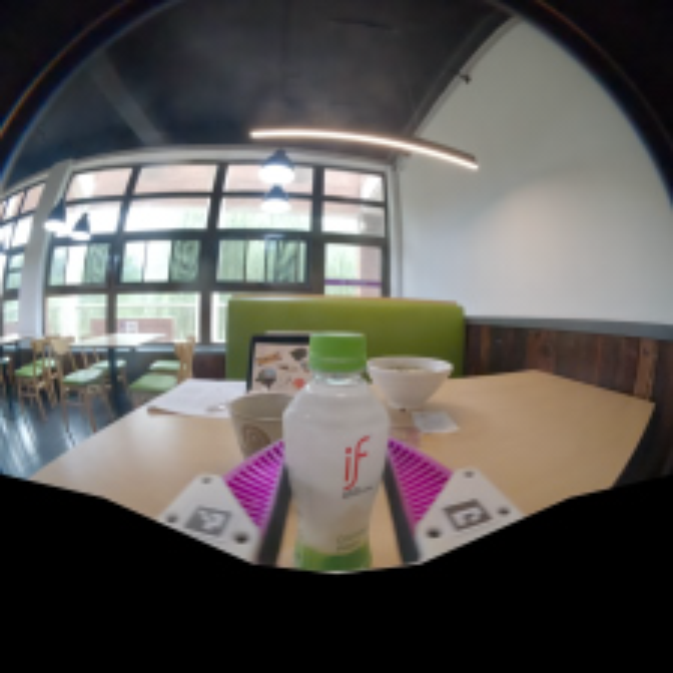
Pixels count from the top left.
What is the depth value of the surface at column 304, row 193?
approx. 10.2 feet
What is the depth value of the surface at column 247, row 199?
approx. 9.6 feet
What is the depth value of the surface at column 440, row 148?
approx. 3.3 feet
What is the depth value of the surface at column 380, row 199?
approx. 10.8 feet
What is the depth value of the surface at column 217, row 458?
approx. 1.0 feet
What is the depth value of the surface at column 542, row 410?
approx. 1.5 feet
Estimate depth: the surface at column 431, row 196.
approx. 7.1 feet
